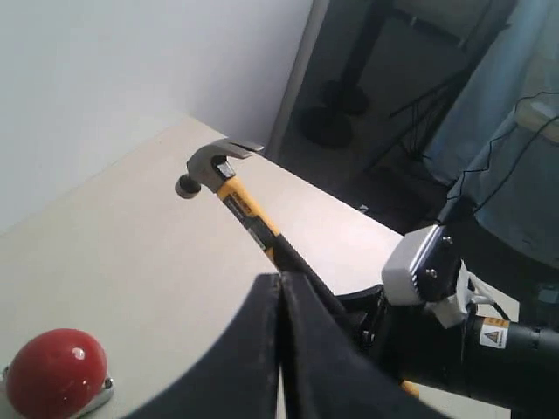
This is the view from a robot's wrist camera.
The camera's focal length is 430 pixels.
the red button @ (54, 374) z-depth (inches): 16.1
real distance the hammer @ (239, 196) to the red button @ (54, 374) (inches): 9.9
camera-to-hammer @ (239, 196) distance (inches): 14.3
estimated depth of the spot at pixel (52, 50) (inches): 19.6
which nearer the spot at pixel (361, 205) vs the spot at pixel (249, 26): spot at pixel (249, 26)
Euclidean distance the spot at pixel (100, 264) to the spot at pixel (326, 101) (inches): 78.6
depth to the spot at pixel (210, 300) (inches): 22.7
